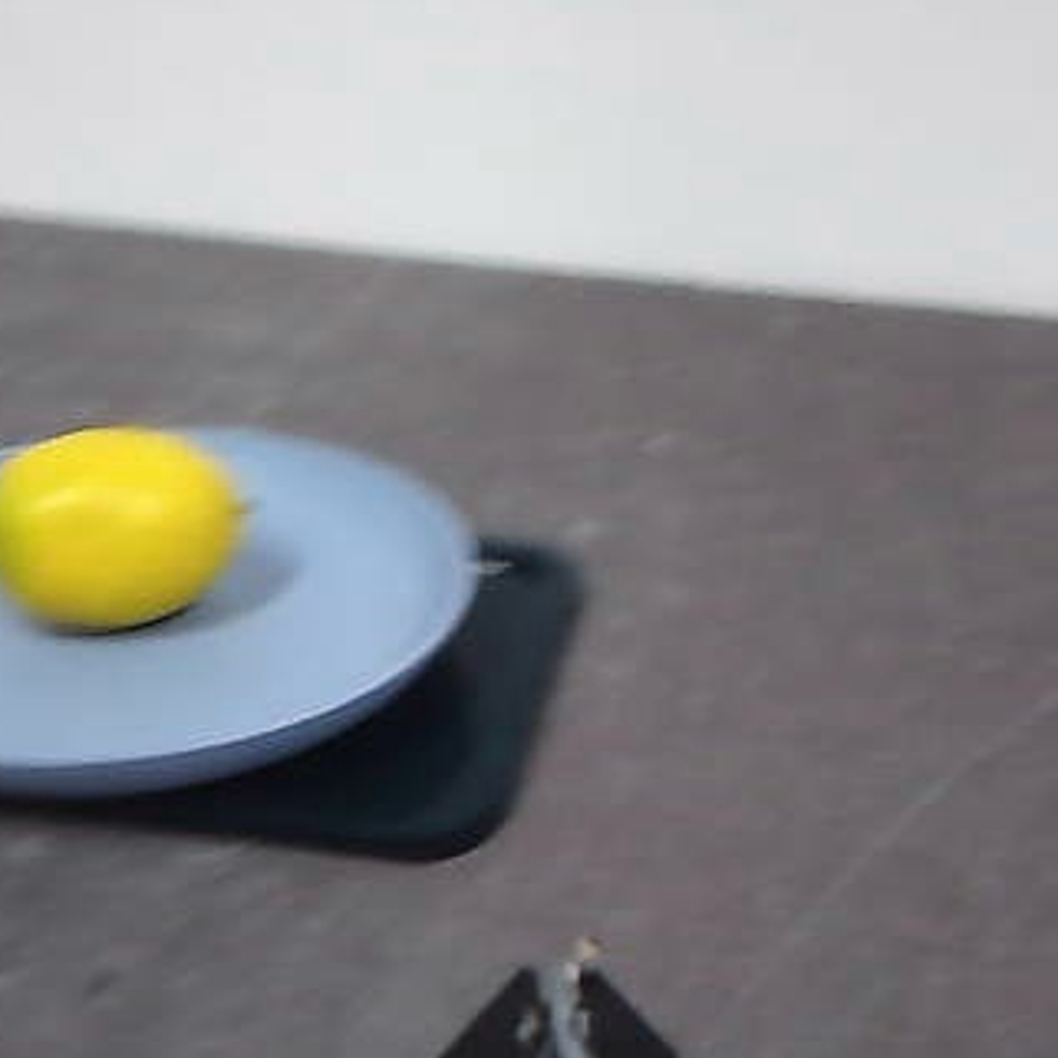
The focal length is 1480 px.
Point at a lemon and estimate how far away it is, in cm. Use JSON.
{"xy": [103, 529], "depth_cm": 41.3}
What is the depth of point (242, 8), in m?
0.72
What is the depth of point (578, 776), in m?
0.41
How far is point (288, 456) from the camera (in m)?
0.50
